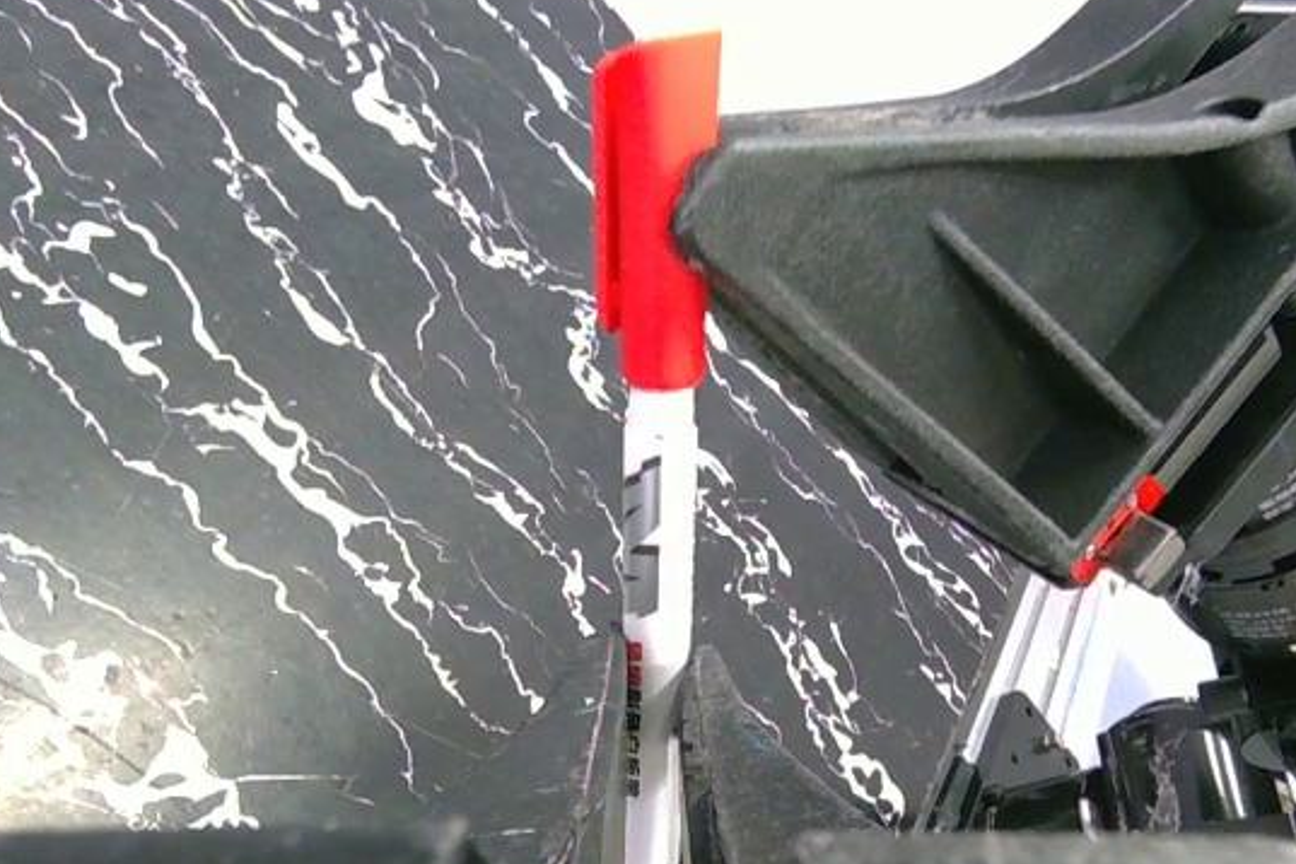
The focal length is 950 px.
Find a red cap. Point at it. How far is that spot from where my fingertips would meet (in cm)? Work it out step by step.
Where the fingertips would meet: pixel (654, 669), depth ≈ 14.9 cm
Red cap: pixel (660, 85), depth ≈ 10.4 cm
Ahead = object depth − fingertip depth = 10.4 − 14.9 = -4.5 cm
Right of the fingertips ≈ 0.1 cm
Down from the fingertips ≈ -7.0 cm
Total distance = √(ahead² + right² + down²) = √((-4.5)² + 0.1² + (-7.0)²) = 8.3 cm
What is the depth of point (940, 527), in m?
0.58
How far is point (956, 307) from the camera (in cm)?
12.9
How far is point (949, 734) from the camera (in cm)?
50.0
